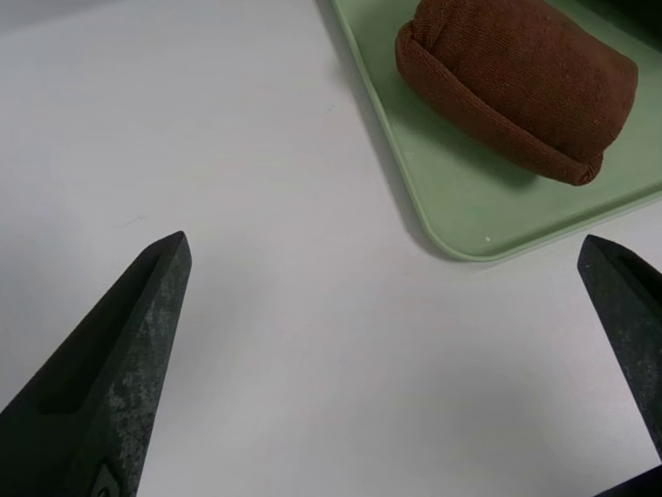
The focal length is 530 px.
true distance the spot at pixel (386, 390) to the spot at pixel (151, 57) = 0.23 m
distance from camera to the spot at pixel (151, 57) = 0.31 m
the spot at pixel (195, 55) depth value = 0.31 m
estimated depth of the spot at pixel (607, 143) = 0.25 m
the spot at pixel (239, 462) distance to camera = 0.27 m
the spot at pixel (30, 94) ↔ the spot at pixel (443, 298) distance = 0.26 m
spatial distance the spot at pixel (607, 143) to the spot at pixel (195, 55) = 0.23 m
